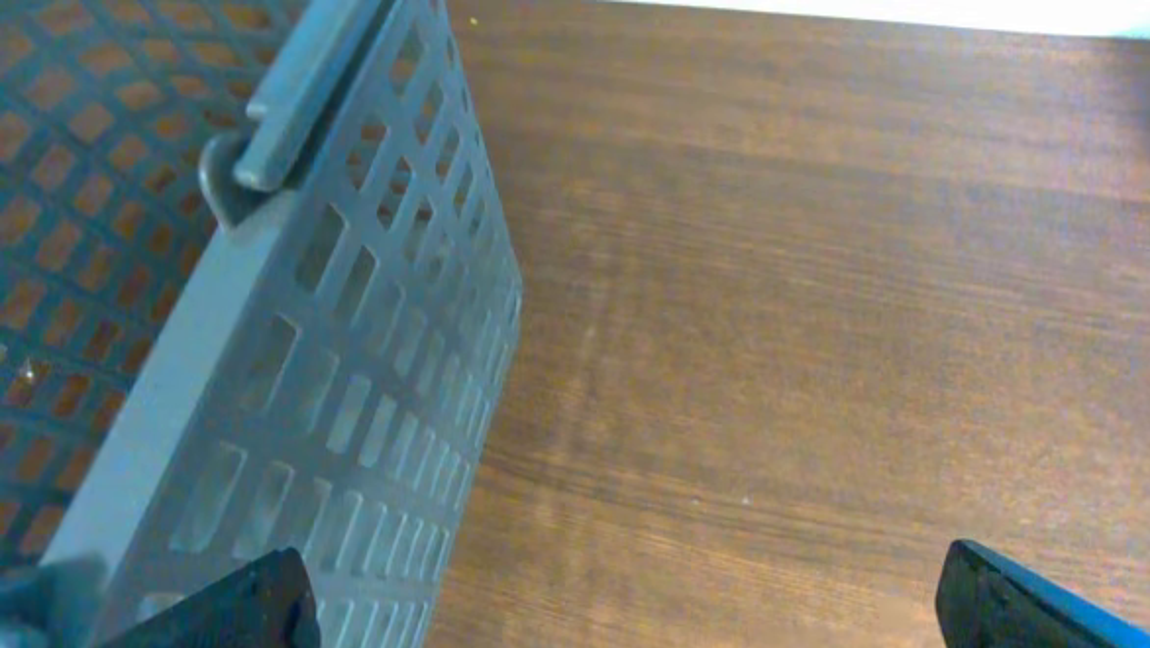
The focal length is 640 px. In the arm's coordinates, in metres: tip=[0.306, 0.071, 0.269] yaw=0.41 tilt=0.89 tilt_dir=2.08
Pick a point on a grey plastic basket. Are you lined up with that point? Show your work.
Grey plastic basket: pixel (299, 431)
Where the gripper would land if lowered straight down: (691, 630)
Gap right in the image ~ -0.106 m
Gap up in the image ~ 0.048 m
Image right, in the arm's axes = (cos(yaw), sin(yaw)) = (cos(0.41), sin(0.41)) = (0.917, 0.399)
Image up, in the arm's axes = (-sin(yaw), cos(yaw)) = (-0.399, 0.917)
Move = gap right * image right + gap up * image up = -0.106 * (0.917, 0.399) + 0.048 * (-0.399, 0.917) = (-0.116, 0.002) m
New position = tip + move = (0.306, 0.071) + (-0.116, 0.002) = (0.190, 0.073) m
Distance to move = sqrt((-0.116)**2 + 0.002**2) = 0.116 m
Lined up (within 0.02 m)? 0.116 >= 0.02, so no
